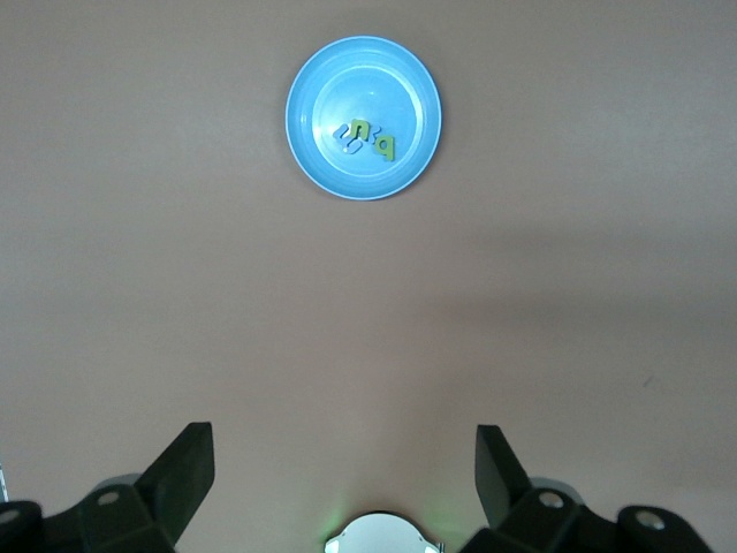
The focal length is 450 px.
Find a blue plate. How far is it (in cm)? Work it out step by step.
Position in the image: (364, 115)
Endpoints: (363, 36), (363, 199)
Size in pixels = 199 - 36 = 163 px
True size: about 19.9 cm
Distance = focal length * true size / size in pixels = 450 * 19.9 / 163 = 54.9 cm
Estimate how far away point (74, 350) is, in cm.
68.9
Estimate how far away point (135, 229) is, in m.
0.639
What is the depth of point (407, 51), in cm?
54.2
